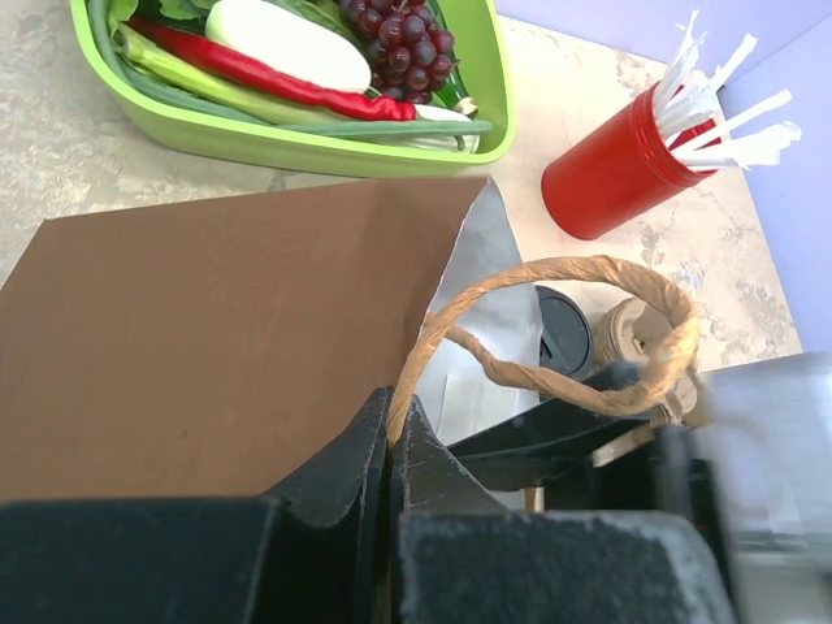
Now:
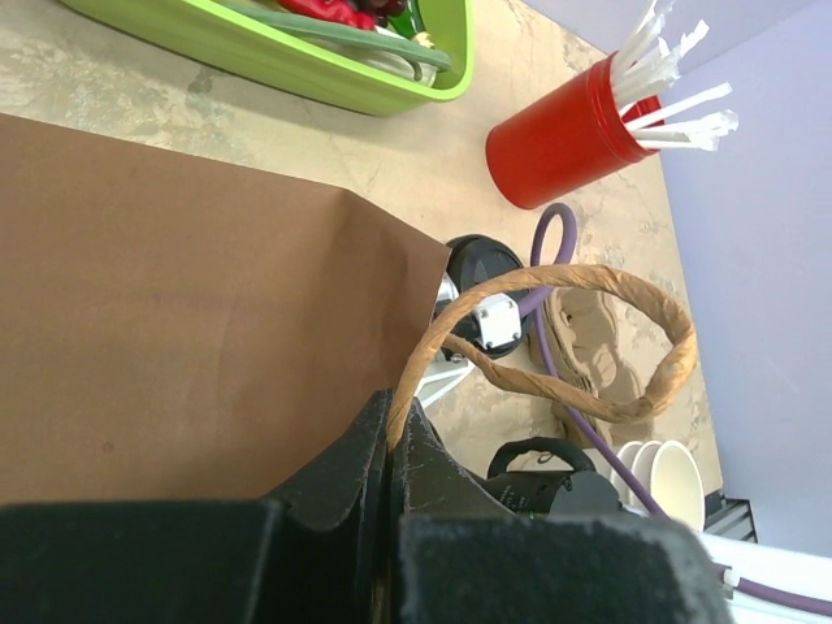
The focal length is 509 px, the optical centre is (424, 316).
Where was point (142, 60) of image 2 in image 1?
[229, 176]
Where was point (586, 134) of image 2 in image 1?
[636, 167]
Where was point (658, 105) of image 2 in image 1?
[712, 124]
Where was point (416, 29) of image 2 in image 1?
[460, 96]
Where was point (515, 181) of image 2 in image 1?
[573, 215]
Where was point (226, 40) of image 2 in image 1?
[292, 152]
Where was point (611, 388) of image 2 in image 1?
[692, 413]
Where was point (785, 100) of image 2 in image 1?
out of view
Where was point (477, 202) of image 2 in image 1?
[537, 241]
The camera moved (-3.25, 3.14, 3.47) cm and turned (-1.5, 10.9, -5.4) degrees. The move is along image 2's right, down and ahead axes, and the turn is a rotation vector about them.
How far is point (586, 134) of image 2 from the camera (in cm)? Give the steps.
In image 1: (636, 167)
Lens distortion: small
With the camera's turn undone = (636, 167) rotated by (1.5, -10.9, 5.4) degrees = (543, 177)
Shift in x = 543 - 586 = -43 px
Pixels from centre = 543 - 424 = 119 px
Depth = (focal length * move right - pixels from centre * move ahead) / shift = (509 * (-3.25) - 119 * 3.47) / (-43) = (-1654.25 - 412.93) / (-43) = -2067.18 / (-43) = 48.1 cm
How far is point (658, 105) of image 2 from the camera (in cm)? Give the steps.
In image 1: (712, 124)
Lens distortion: small
With the camera's turn undone = (712, 124) rotated by (1.5, -10.9, 5.4) degrees = (613, 147)
Shift in x = 613 - 658 = -45 px
Pixels from centre = 613 - 424 = 189 px
Depth = (focal length * move right - pixels from centre * move ahead) / shift = (509 * (-3.25) - 189 * 3.47) / (-45) = (-1654.25 - 655.83) / (-45) = -2310.08 / (-45) = 51.3 cm
